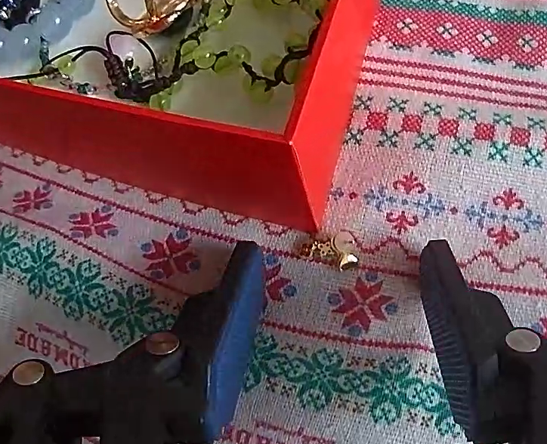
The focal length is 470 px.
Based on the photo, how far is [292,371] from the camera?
11.5 centimetres

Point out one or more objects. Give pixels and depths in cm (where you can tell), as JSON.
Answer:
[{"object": "small gold charm", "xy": [332, 248], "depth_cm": 13.1}, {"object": "green bead string", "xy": [246, 57]}, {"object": "pale blue bead bracelet", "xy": [56, 3]}, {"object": "red box", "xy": [178, 146], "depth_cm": 10.1}]

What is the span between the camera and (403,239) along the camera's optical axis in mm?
129

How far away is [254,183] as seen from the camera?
0.352ft

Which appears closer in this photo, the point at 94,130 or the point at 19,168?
the point at 94,130

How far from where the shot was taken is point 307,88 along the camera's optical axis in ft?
0.279

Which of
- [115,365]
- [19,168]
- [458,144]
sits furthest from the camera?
[19,168]

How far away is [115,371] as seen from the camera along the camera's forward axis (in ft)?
0.261

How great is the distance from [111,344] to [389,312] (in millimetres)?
78

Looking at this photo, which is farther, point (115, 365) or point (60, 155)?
point (60, 155)

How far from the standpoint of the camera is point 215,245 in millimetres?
136

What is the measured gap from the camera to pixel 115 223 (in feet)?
0.466

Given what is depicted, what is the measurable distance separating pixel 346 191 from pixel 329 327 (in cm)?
4.2

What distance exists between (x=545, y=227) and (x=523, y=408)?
0.246ft

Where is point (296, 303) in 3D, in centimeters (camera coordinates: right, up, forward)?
(0.6, -2.2, 12.5)

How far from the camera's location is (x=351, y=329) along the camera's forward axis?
0.385 ft

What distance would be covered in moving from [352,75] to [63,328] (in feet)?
0.390

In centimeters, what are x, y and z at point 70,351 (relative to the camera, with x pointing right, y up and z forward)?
(-6.3, -4.2, 13.1)
